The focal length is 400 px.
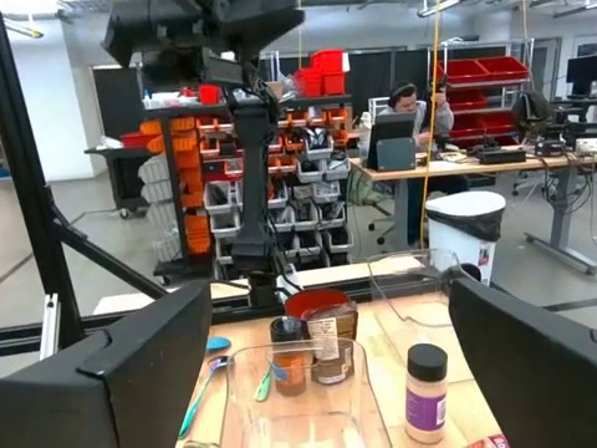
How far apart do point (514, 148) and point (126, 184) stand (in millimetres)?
3507

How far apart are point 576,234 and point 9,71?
379.1cm

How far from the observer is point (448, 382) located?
0.573 m

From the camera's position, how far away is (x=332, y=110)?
7.734ft

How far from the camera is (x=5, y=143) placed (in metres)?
0.604

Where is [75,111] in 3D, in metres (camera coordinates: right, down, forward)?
(-2.736, -1.379, 4.829)

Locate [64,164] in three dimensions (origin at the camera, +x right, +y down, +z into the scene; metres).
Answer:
(-2.951, -0.744, 4.956)

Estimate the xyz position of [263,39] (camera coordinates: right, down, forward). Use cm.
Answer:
(-3.9, -20.1, 43.5)

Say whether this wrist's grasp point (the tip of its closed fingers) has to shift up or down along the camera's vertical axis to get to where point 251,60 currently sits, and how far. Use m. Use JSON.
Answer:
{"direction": "up", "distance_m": 0.214}

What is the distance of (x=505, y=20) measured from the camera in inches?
191.28

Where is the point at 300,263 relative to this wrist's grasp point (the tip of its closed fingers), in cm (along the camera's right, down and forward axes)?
(0.2, 22.8, 242.7)

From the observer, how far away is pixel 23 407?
0.137ft

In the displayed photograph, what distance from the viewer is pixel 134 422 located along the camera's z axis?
0.066 metres

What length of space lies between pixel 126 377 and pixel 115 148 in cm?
441.5

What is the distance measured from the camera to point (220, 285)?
0.909 meters

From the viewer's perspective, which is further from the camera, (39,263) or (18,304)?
(18,304)

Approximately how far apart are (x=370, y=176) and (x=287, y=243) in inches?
25.15

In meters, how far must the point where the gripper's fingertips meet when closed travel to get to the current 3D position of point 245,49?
0.404

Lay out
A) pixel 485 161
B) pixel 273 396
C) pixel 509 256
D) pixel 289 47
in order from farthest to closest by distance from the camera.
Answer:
pixel 289 47 → pixel 509 256 → pixel 485 161 → pixel 273 396

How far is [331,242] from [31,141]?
6.610 ft

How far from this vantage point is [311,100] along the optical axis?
2.258 metres

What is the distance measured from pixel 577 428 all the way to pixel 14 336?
2.938 feet

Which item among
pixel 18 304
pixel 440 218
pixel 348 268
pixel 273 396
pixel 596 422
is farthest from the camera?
pixel 18 304

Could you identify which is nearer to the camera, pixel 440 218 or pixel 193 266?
pixel 440 218

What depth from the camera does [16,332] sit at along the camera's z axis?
0.729 m

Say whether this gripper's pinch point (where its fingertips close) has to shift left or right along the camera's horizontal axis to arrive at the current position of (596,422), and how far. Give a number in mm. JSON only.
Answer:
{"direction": "right", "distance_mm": 38}

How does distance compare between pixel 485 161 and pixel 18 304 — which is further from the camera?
pixel 18 304
